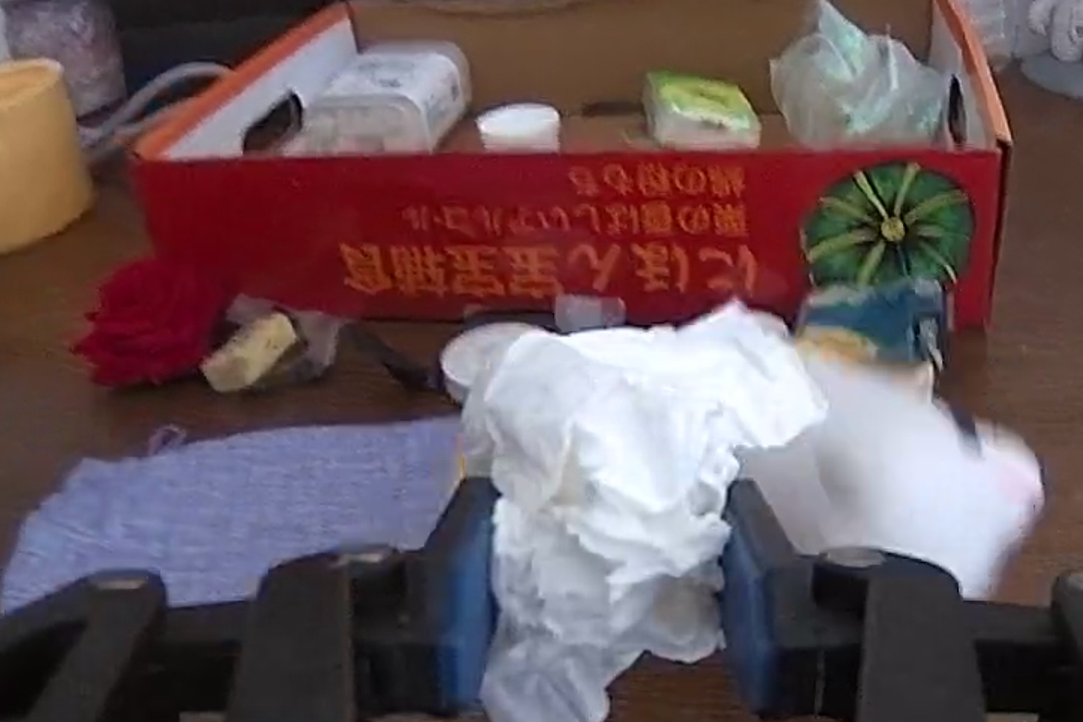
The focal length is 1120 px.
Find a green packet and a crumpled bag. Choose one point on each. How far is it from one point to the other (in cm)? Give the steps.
Green packet: at (701, 111), depth ≈ 52.4 cm
Crumpled bag: at (851, 71), depth ≈ 49.1 cm
Offset across the image ≈ 6.7 cm
Depth offset = 52.4 - 49.1 = 3.3 cm
Straight-line distance = √(offset across the image² + depth offset²) = √(6.7² + 3.3²) = 7.5 cm
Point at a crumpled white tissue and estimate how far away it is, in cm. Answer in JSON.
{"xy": [619, 438], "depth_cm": 13.4}
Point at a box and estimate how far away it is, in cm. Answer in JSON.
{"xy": [244, 243], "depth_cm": 41.9}
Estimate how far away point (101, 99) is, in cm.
72.2
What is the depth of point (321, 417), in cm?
37.2
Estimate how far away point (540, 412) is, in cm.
13.7
